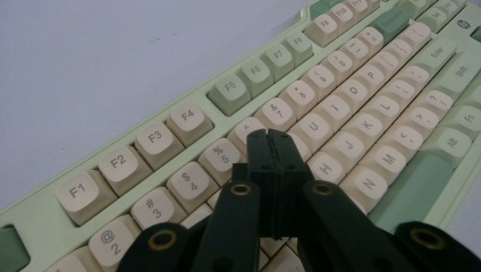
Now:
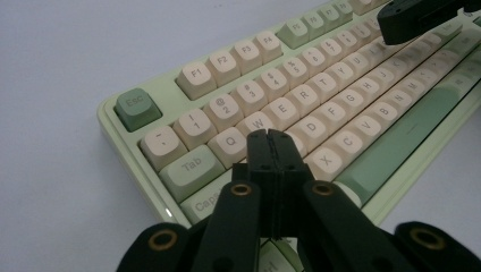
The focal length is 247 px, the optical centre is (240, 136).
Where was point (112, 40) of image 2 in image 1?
[16, 107]
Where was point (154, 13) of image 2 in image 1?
[74, 60]
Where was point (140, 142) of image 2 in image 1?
out of view
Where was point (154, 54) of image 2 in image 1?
[67, 124]
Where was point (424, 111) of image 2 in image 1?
[404, 203]
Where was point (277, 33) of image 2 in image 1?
[209, 93]
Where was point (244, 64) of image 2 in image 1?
[152, 159]
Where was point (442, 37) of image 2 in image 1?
[430, 71]
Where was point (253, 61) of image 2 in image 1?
[166, 152]
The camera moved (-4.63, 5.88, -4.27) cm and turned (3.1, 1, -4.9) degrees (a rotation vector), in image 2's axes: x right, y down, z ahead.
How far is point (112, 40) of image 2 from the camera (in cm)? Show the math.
In image 1: (16, 107)
Lens distortion: small
Without the rotation = (16, 107) rotated by (-3.1, -1, 4.9) degrees = (12, 101)
Disparity in x = 12 - 112 = -100 px
Pixels from centre = 12 - 240 = -228 px
Depth = (focal length * move right - pixels from centre * move ahead) / disparity = (247 * (-4.63) - (-228) * (-4.27)) / (-100) = (-1143.61 - 973.56) / (-100) = -2117.17 / (-100) = 21.2 cm
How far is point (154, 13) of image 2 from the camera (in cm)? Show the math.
In image 1: (74, 60)
Lens distortion: small
Without the rotation = (74, 60) rotated by (-3.1, -1, 4.9) degrees = (77, 60)
Disparity in x = 77 - 154 = -77 px
Pixels from centre = 77 - 240 = -163 px
Depth = (focal length * move right - pixels from centre * move ahead) / disparity = (247 * (-4.63) - (-163) * (-4.27)) / (-77) = (-1143.61 - 696.01) / (-77) = -1839.62 / (-77) = 23.9 cm
